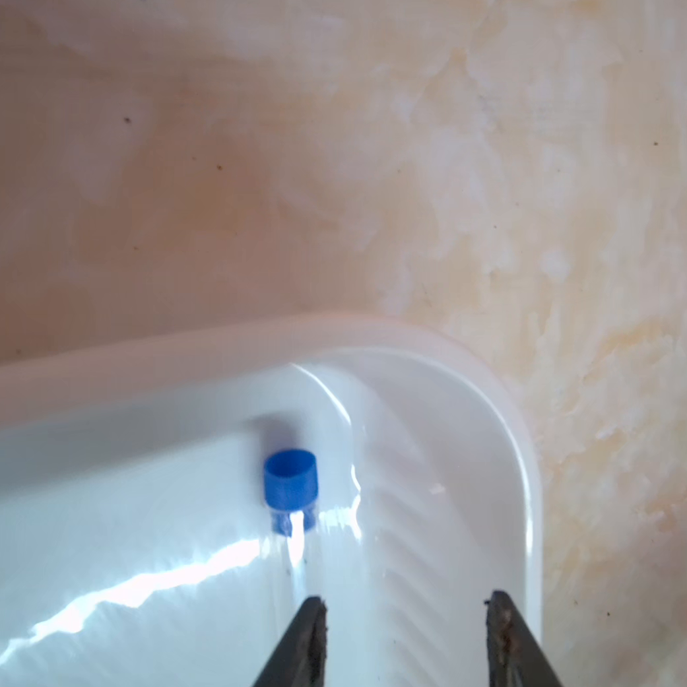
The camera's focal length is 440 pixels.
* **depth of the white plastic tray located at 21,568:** 4 inches
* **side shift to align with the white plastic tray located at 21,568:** left 3 inches
